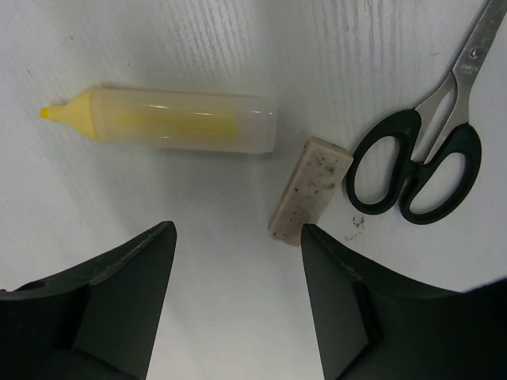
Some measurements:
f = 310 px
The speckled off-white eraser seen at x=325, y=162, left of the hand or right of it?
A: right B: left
A: right
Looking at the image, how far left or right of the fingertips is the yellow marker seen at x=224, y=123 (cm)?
left by 0.5 cm
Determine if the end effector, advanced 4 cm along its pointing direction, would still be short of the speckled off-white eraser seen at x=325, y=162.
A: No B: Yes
A: No
